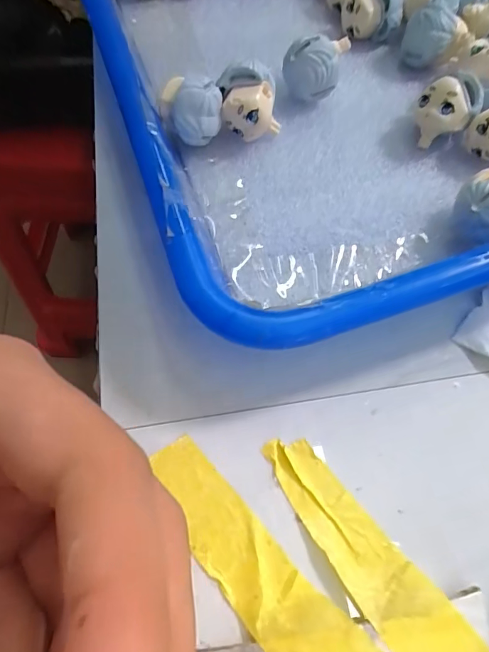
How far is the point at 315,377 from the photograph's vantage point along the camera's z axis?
0.458 ft

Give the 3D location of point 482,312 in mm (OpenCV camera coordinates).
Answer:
(86, -5, 154)

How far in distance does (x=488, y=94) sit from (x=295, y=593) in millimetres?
200

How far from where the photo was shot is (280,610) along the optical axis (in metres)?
0.112

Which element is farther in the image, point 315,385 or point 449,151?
point 449,151

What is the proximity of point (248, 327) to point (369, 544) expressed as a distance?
71 millimetres

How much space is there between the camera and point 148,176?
151 mm

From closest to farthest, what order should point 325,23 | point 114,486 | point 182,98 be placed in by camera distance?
point 114,486 → point 182,98 → point 325,23

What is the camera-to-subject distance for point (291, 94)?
187 millimetres

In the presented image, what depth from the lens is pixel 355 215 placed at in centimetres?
16.3

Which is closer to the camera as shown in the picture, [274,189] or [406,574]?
[406,574]

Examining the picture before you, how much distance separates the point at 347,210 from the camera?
0.163m

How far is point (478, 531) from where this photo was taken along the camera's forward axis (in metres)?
0.123

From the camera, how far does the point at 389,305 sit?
0.124 m

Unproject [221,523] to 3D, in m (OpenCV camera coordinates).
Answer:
(-0.007, 0.057, 0.122)

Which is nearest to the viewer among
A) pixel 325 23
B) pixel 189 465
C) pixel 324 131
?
pixel 189 465

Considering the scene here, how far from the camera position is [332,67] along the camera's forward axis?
0.175 metres

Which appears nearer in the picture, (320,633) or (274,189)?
(320,633)

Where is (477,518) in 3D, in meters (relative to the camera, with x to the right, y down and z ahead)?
(0.068, 0.056, 0.125)

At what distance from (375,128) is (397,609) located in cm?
17.5

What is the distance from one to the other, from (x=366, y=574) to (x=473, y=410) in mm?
62

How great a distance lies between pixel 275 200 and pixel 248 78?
0.047m

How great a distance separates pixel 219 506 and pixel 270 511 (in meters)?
0.015
